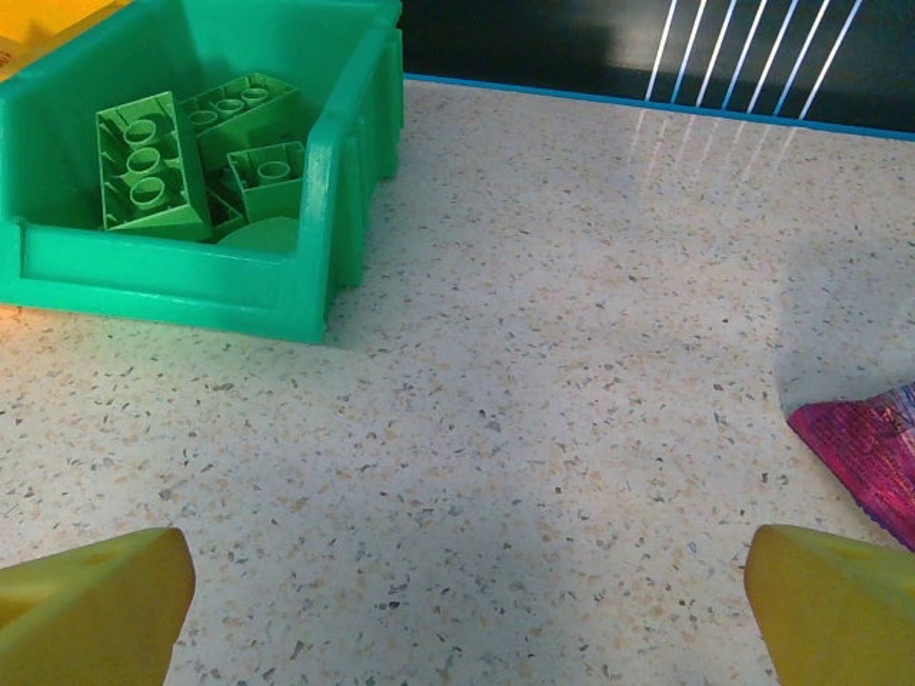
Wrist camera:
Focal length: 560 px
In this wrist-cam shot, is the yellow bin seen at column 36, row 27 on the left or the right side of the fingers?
Left
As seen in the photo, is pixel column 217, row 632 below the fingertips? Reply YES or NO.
YES
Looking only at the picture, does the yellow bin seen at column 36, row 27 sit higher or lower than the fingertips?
Higher
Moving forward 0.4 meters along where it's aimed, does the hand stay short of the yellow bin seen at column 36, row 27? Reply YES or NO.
NO
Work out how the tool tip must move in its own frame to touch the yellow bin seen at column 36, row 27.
0.222 meters left, 0.094 meters up, 0.262 meters forward
